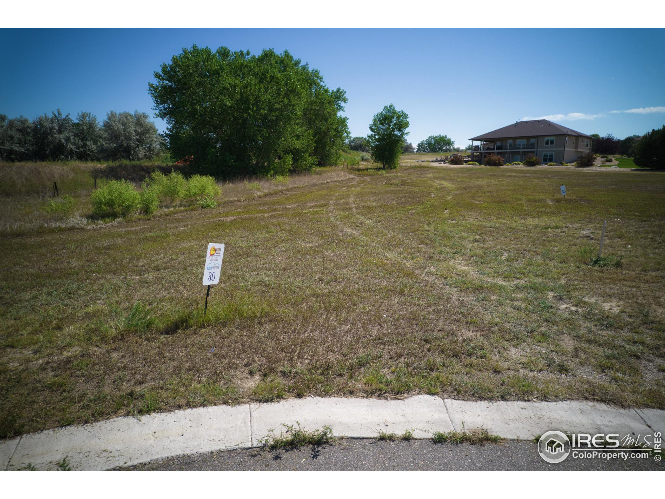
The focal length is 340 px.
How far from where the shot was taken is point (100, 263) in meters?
8.58

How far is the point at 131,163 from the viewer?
3294cm

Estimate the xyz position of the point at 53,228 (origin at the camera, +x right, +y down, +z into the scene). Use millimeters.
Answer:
(-10742, -794, 12938)

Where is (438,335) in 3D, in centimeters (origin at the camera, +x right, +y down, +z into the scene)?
(158, 127, 500)

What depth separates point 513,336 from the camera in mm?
4930

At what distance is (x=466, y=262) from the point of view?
8555mm

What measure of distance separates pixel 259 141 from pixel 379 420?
30.7m

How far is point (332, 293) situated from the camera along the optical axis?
258 inches

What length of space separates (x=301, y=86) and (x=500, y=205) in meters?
31.0

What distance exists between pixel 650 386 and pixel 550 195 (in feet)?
64.3

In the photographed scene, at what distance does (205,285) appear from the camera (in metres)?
5.86

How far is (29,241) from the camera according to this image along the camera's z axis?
11.2 meters

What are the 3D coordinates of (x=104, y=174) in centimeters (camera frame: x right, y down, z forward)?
(-1878, -621, 2769)

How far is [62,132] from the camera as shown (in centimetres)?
3541

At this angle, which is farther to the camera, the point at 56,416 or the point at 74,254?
the point at 74,254

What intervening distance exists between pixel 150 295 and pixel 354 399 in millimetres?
4767

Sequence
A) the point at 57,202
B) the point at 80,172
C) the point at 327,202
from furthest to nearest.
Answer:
the point at 80,172 > the point at 327,202 > the point at 57,202

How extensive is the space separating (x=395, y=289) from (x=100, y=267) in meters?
7.16

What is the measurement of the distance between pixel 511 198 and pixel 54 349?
20.8m

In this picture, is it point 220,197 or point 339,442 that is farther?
point 220,197

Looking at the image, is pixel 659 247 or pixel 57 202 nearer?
pixel 659 247

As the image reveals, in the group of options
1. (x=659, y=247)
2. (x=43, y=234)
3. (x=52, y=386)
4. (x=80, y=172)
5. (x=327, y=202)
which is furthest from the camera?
(x=80, y=172)

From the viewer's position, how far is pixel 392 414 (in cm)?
341
